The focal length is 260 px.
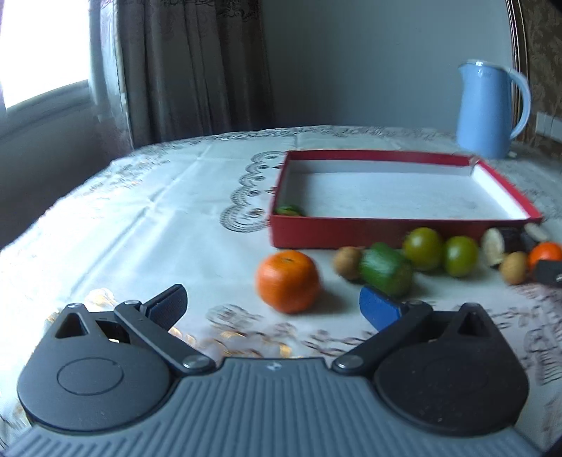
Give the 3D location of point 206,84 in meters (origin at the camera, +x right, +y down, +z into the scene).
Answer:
(-0.266, -0.549, 0.910)

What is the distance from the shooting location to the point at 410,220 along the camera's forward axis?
0.648 ft

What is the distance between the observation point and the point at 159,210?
0.33 m

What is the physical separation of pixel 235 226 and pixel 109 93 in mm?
743

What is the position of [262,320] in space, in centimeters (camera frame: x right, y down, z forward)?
(-0.7, 6.3, 16.4)

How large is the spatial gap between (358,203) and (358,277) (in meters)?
0.13

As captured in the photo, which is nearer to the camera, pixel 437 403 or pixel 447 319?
pixel 437 403

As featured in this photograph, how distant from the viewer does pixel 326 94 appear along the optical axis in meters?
1.18

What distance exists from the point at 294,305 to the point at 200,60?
3.289 feet

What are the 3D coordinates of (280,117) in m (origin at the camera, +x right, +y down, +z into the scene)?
(0.035, -0.582, 1.351)

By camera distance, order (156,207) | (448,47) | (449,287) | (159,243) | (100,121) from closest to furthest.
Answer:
1. (449,287)
2. (159,243)
3. (156,207)
4. (100,121)
5. (448,47)

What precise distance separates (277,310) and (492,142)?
0.62 metres

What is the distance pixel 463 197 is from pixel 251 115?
1.17m

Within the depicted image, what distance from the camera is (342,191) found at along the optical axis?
32.2 centimetres

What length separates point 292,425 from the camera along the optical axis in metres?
0.04

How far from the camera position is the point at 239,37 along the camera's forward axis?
1.03 metres

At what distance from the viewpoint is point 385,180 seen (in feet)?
1.12

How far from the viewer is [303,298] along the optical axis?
16.2cm

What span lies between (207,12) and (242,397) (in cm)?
116.9

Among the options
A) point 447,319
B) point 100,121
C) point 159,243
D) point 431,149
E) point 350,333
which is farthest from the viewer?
point 100,121

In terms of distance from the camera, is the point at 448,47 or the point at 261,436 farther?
the point at 448,47

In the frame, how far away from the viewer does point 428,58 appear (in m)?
0.86

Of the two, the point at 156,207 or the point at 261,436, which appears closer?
the point at 261,436
